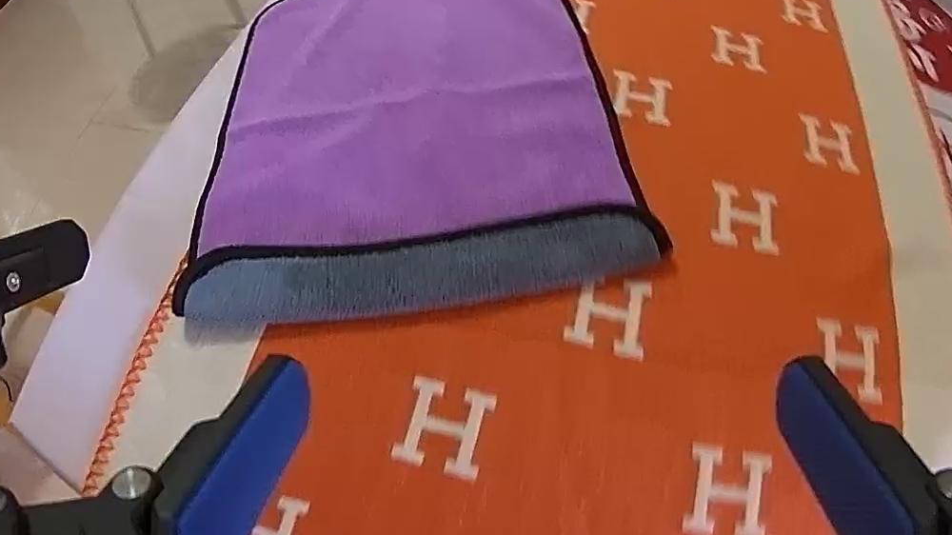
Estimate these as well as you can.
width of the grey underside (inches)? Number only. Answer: 1.5
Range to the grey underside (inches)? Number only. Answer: 12.9
